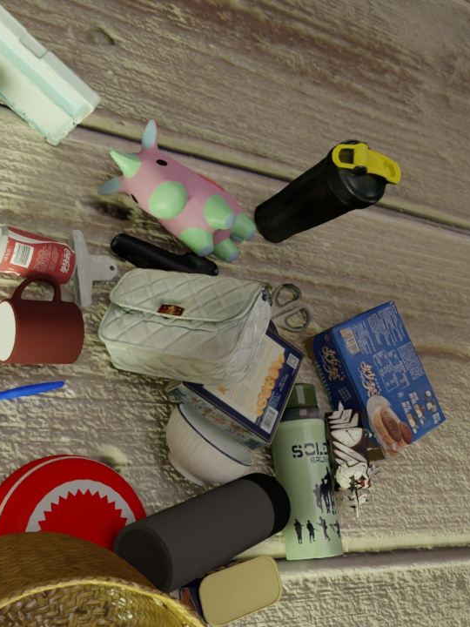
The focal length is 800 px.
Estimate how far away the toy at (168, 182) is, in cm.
107.7
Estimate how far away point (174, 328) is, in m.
0.929
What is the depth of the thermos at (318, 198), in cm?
114.1
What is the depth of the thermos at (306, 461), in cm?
108.1
